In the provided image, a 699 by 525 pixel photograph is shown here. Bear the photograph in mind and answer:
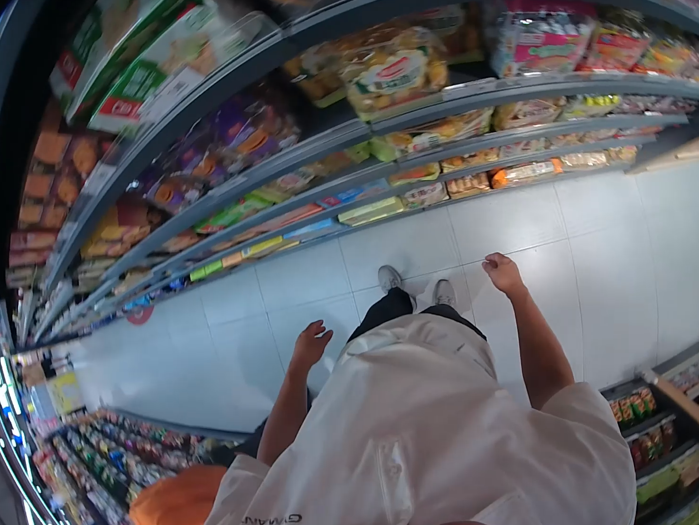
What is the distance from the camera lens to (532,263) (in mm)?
1289

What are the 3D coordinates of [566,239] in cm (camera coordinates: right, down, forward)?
(109.4, -14.1, 118.0)

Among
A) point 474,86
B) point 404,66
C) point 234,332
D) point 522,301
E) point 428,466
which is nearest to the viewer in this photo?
point 428,466

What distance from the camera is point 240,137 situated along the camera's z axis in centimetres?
47.1

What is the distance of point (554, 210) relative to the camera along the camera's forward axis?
46.68 inches

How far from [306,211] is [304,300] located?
701mm

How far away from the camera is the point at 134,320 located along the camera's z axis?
2422mm

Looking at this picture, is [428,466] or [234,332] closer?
[428,466]

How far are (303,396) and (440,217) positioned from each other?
109.2cm

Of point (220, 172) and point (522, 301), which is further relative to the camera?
point (220, 172)

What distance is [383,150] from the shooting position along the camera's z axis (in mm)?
706

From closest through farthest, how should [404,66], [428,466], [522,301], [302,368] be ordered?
[428,466]
[404,66]
[522,301]
[302,368]

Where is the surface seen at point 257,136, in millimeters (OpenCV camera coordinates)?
(-168, -234, 486)

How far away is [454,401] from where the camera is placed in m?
0.27

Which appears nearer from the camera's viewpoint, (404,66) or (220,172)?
(404,66)

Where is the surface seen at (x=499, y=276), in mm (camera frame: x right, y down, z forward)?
(333, 27, 589)

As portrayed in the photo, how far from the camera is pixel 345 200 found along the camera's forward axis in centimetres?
108.3

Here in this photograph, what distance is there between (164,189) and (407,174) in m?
0.76

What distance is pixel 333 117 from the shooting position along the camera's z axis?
56.5 centimetres

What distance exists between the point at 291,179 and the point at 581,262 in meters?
1.40

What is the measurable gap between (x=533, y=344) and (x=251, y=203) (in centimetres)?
81.1

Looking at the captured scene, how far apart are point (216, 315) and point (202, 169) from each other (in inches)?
65.25

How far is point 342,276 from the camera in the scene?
5.200ft
